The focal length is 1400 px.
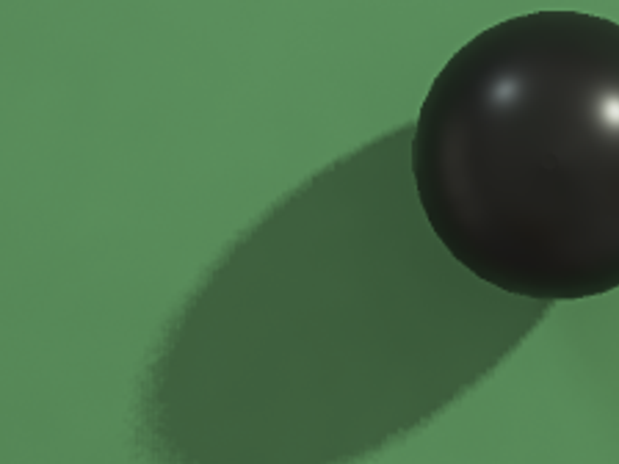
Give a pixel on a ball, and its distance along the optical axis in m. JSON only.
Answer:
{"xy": [556, 156], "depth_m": 0.185}

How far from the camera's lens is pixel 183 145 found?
24.1cm

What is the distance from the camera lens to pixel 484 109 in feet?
0.623

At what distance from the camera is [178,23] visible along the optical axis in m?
0.240

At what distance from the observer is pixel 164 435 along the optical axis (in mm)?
246

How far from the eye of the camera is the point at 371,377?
0.779 ft
